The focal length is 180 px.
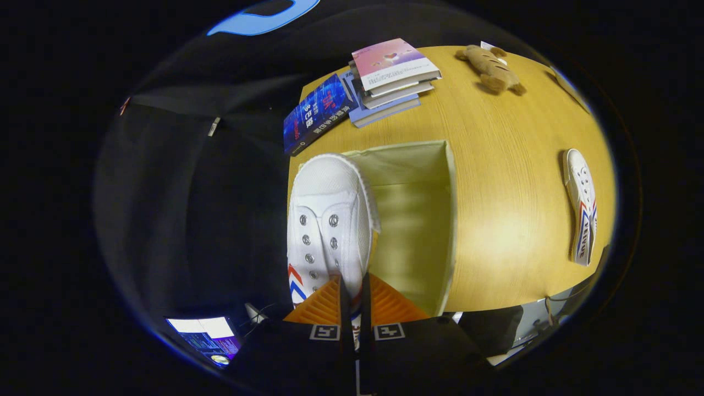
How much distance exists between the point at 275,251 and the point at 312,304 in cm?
79.4

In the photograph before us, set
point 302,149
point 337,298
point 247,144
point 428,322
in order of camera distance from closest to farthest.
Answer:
point 428,322 < point 337,298 < point 302,149 < point 247,144

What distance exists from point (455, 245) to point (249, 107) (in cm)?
99.5

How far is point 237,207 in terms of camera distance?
2.202 feet

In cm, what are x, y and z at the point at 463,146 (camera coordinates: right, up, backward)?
(20.5, 13.0, -28.5)

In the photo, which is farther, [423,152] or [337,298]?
[423,152]

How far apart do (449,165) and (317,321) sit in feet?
0.55

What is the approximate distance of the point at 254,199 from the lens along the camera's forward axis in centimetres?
73.8

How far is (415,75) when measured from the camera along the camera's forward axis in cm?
24.3

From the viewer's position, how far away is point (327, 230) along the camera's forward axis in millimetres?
134

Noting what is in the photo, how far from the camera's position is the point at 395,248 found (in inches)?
12.99

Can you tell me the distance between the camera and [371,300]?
0.322 ft

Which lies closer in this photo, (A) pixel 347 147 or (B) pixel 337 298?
(B) pixel 337 298

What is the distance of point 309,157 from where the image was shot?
48.9cm

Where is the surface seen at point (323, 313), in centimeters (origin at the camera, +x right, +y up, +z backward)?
(-1.9, -7.1, -8.5)

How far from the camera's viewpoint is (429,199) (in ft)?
1.00

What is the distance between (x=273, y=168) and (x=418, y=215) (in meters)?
0.78
